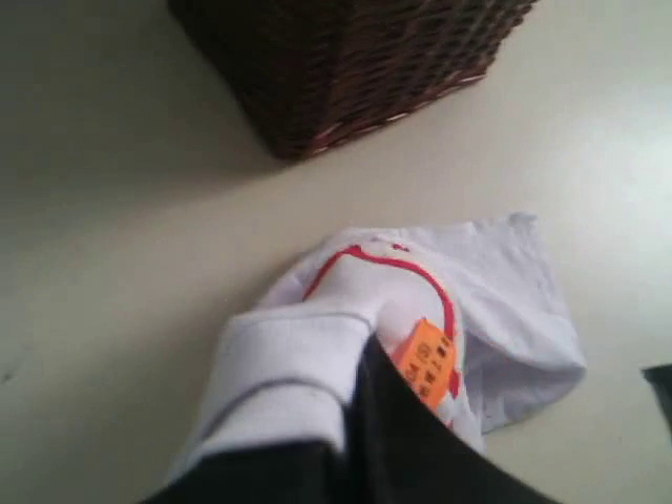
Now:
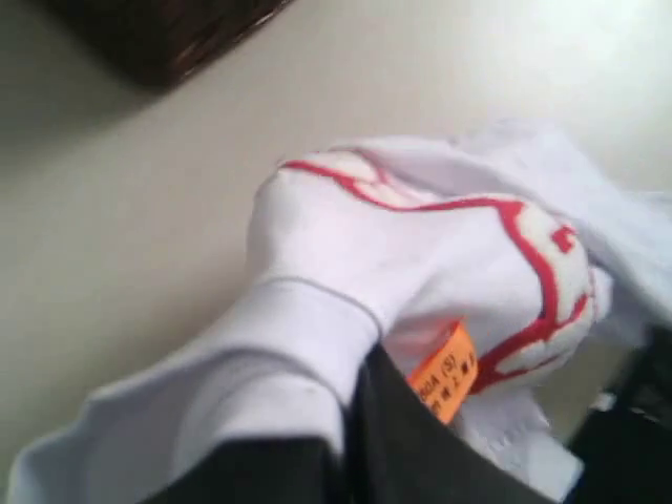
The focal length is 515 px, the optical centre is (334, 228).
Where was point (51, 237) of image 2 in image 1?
[148, 283]
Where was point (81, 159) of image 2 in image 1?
[187, 222]
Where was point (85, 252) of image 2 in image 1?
[172, 302]
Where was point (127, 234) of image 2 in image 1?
[210, 293]
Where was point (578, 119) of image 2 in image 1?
[631, 268]
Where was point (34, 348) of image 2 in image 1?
[109, 378]
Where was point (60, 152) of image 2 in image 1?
[172, 214]
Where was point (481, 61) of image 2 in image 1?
[544, 201]
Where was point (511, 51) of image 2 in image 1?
[573, 198]
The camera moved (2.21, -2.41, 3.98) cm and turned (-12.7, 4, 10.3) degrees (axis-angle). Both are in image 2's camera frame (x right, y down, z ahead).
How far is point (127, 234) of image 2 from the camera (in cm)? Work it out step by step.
Same point in image 1: (210, 293)
Lens distortion: small
With the camera's turn undone = (210, 293) rotated by (12.7, -4, -10.3) degrees = (176, 204)
Shift in x = 176 - 127 = 49 px
Pixels from centre = 176 - 334 = -158 px
Depth = (focal length * move right - pixels from centre * move ahead) / shift = (515 * 2.21 - (-158) * 3.98) / 49 = (1138.15 - (-628.84)) / 49 = 1766.99 / 49 = 36.1 cm
